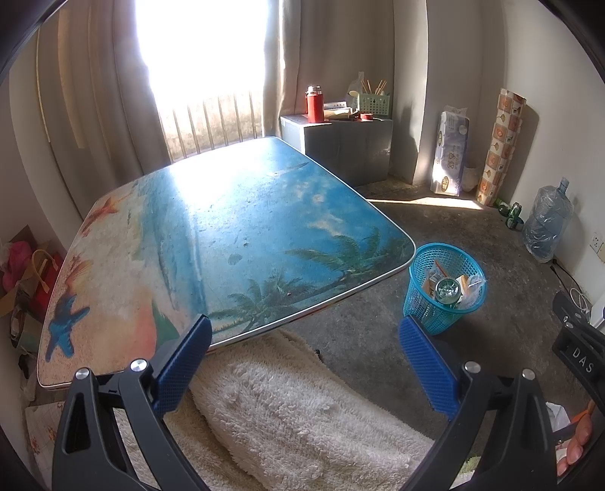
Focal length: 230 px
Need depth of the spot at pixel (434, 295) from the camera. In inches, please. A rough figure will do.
Approximately 20 inches.
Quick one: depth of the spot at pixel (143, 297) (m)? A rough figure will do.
Approximately 0.23 metres.
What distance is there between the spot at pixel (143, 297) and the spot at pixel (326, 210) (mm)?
Approximately 273 millimetres.
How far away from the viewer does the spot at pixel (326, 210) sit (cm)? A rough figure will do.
Approximately 33 centimetres.
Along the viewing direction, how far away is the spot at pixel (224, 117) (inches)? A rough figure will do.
Approximately 42 inches.
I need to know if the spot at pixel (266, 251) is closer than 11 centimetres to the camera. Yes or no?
No.
